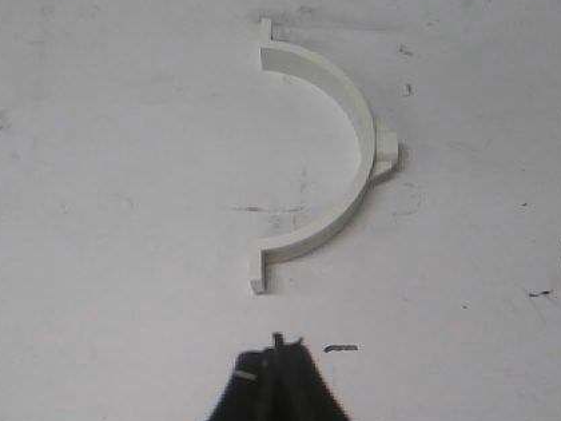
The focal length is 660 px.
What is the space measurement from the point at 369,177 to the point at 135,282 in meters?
0.13

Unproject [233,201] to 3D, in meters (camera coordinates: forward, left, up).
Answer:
(0.343, 0.025, 0.005)

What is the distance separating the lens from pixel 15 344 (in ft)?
1.03

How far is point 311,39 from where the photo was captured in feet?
1.26

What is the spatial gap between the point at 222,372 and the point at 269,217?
8.2 cm

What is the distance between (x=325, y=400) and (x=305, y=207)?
24.9 centimetres

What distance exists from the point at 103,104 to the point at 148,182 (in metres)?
0.06

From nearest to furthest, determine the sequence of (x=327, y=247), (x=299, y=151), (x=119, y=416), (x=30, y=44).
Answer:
1. (x=119, y=416)
2. (x=327, y=247)
3. (x=299, y=151)
4. (x=30, y=44)

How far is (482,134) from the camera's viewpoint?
0.35 meters

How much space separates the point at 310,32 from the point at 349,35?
0.88 inches

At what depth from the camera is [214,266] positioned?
0.33 meters

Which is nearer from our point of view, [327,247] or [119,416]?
[119,416]

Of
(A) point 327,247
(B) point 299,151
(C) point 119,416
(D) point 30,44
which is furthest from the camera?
(D) point 30,44

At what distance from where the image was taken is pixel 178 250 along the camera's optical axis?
1.091 ft

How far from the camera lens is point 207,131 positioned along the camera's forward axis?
36.0 centimetres

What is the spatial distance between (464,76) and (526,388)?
0.17m

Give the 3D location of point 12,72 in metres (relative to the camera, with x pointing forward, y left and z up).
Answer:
(0.380, 0.155, 0.080)

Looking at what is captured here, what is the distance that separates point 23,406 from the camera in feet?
0.99

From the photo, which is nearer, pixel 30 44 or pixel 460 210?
pixel 460 210

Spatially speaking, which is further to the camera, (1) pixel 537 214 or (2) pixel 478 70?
(2) pixel 478 70

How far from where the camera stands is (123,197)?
0.35 metres

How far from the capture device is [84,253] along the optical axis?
0.33 metres

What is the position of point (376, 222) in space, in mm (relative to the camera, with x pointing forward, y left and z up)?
(336, -49, -6)
